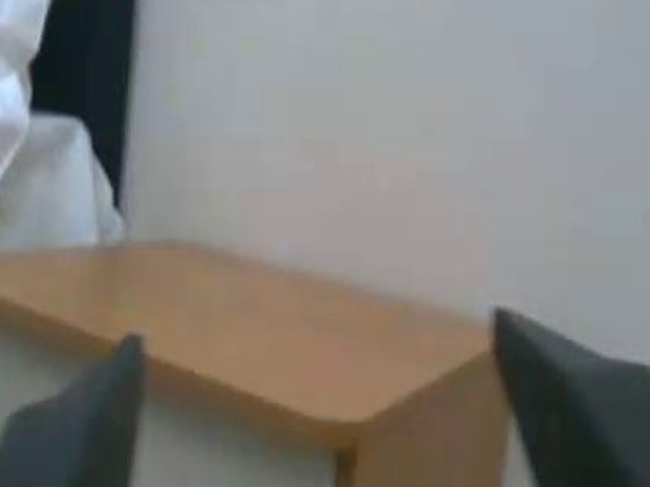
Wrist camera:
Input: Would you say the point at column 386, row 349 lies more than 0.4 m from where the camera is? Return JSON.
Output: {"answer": true}
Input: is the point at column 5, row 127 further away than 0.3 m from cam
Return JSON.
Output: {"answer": true}
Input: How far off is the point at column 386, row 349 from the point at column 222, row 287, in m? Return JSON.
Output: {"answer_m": 0.180}
